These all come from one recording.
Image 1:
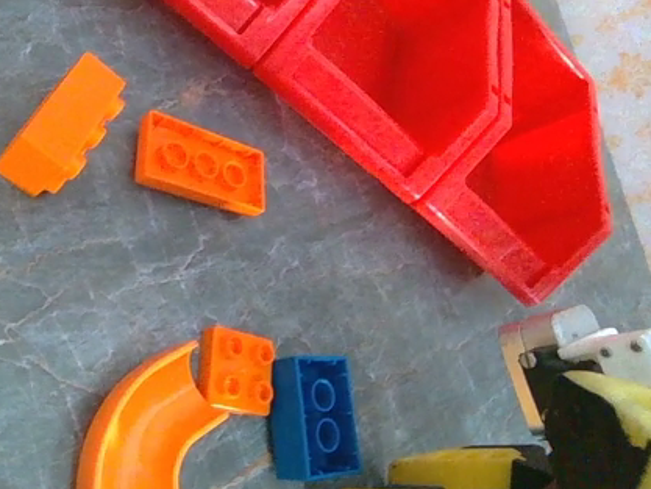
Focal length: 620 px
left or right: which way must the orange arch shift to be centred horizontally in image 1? right
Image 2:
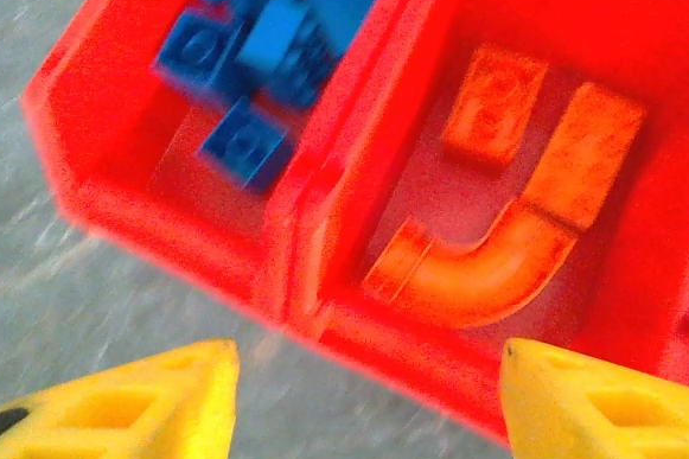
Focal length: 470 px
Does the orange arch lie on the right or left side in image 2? right
